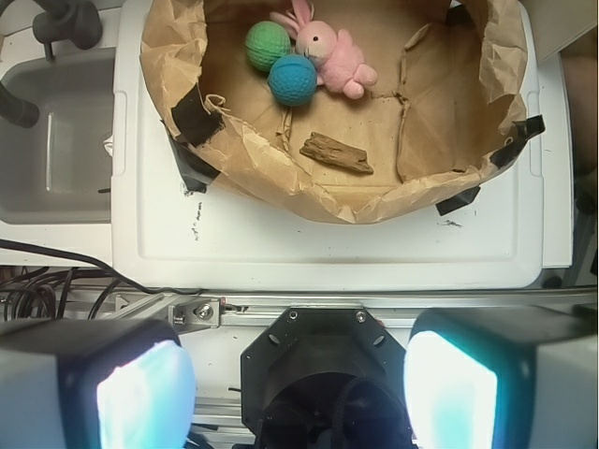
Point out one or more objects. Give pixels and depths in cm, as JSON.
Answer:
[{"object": "pink bunny", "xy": [328, 54], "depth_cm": 25.1}, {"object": "grey tub", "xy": [56, 139], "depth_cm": 37.4}, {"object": "metal rail", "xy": [374, 305], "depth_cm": 28.4}]

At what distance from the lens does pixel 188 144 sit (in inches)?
7.15

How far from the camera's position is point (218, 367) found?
1.033ft

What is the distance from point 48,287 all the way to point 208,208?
20.3 cm

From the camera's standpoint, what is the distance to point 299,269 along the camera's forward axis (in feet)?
0.937

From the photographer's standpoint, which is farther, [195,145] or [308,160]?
[308,160]

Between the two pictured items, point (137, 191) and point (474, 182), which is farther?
point (137, 191)

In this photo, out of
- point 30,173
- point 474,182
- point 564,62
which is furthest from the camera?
point 30,173

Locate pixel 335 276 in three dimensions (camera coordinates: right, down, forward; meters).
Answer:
(0.047, 0.043, 0.285)

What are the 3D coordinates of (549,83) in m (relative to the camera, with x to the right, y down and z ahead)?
(0.260, -0.143, 0.273)

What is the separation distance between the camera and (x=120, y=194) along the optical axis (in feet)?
0.942

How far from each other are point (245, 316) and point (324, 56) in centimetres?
23.7

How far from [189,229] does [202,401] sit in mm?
181

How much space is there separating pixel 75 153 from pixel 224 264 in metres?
0.257

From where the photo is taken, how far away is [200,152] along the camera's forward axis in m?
0.182

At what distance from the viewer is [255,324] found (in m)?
0.289

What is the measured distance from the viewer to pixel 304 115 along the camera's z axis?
0.283 meters

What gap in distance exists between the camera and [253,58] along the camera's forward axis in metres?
0.256
